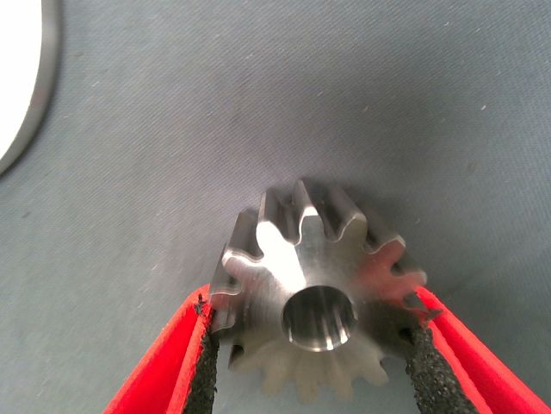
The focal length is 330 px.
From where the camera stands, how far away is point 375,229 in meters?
0.077

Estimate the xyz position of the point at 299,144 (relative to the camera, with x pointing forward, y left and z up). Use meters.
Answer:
(0.095, -0.005, 0.017)

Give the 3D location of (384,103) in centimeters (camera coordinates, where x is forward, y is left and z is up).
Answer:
(9.2, -2.9, 2.7)

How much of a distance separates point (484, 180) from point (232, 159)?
0.076 metres

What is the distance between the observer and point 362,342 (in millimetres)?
75

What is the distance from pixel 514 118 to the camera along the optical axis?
94 mm

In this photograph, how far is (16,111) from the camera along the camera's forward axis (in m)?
0.088

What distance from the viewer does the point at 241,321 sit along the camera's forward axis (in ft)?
0.243

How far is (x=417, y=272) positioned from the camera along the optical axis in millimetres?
71

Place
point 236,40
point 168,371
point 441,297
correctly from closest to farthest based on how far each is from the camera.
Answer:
point 168,371 → point 236,40 → point 441,297

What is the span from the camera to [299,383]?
78mm

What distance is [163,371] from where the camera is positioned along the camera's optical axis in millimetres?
66

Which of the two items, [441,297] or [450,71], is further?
[441,297]

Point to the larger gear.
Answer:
(315, 293)

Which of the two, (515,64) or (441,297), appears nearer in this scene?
(515,64)

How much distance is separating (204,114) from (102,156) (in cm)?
3.4

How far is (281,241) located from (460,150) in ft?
0.207

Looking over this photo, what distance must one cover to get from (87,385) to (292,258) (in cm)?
12.2
